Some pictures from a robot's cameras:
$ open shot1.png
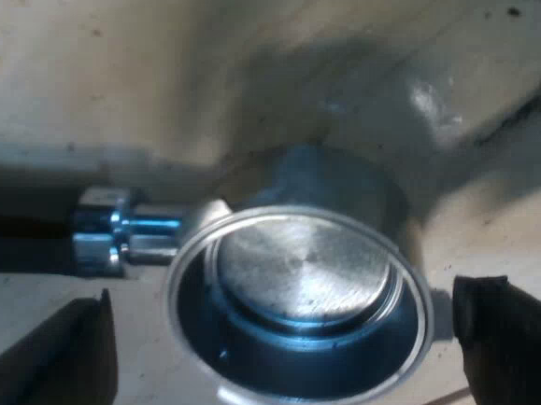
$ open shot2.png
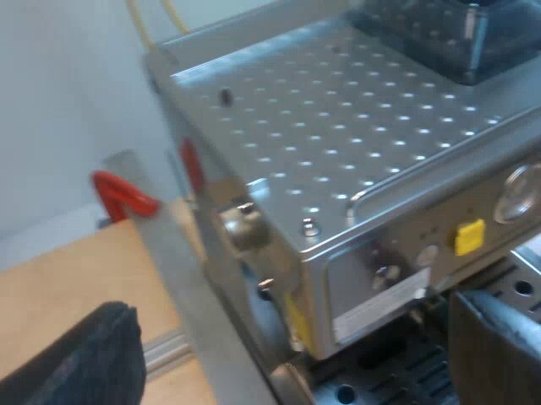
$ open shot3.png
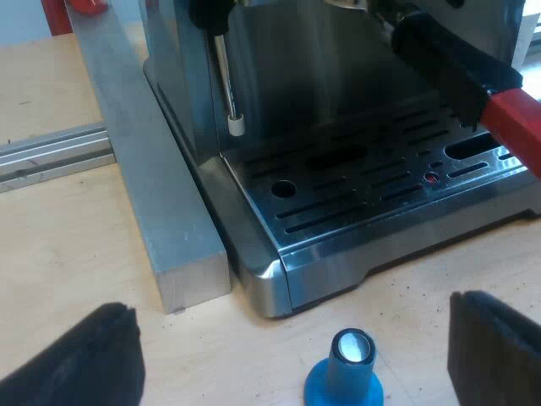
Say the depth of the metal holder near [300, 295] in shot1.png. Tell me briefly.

14 cm or so.

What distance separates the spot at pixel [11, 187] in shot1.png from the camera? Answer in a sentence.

Its depth is about 18 cm.

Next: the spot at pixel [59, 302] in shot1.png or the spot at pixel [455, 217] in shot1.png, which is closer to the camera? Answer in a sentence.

The spot at pixel [455, 217] in shot1.png is closer to the camera.

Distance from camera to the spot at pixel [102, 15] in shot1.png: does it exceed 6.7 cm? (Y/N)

Y

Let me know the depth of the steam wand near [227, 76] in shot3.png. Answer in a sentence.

It's roughly 36 cm from the lens.

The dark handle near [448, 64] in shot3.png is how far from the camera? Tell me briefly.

Roughly 25 cm.

